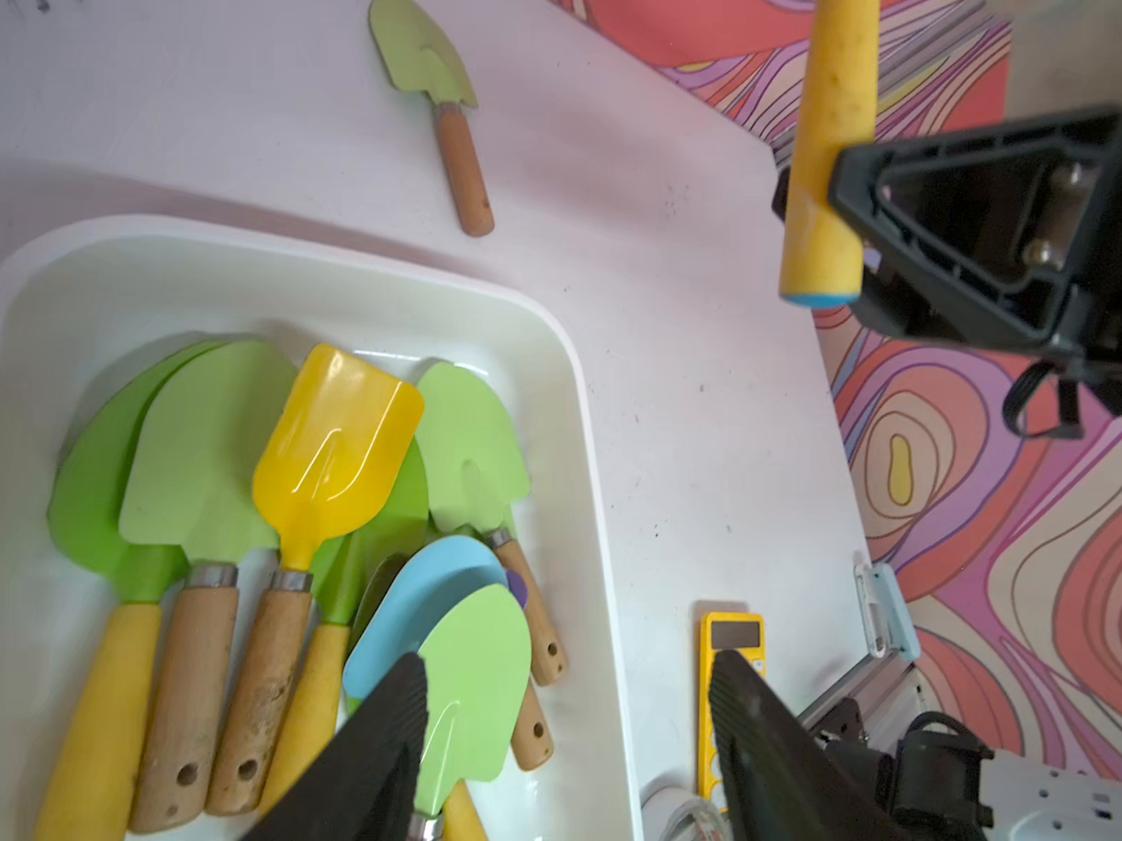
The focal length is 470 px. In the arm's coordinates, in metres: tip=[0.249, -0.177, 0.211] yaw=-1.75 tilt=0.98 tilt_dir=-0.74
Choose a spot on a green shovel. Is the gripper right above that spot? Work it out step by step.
Green shovel: pixel (423, 59)
Where the gripper would land: (343, 620)
Offset right in the picture: about 0.008 m
Offset up in the picture: about 0.353 m
Picture right, in the arm's axes = (cos(yaw), sin(yaw)) = (cos(-1.75), sin(-1.75)) = (-0.178, -0.984)
Picture up, in the arm's axes = (-sin(yaw), cos(yaw)) = (0.984, -0.178)
Move = offset right * picture right + offset up * picture up = 0.008 * (-0.178, -0.984) + 0.353 * (0.984, -0.178) = (0.346, -0.071) m
Goal = tip + move = (0.249, -0.177) + (0.346, -0.071) = (0.595, -0.248) m
Length of the move = sqrt(0.346^2 + (-0.071)^2) = 0.353 m
Lined up (within 0.02 m)? 0.353 >= 0.02, so no
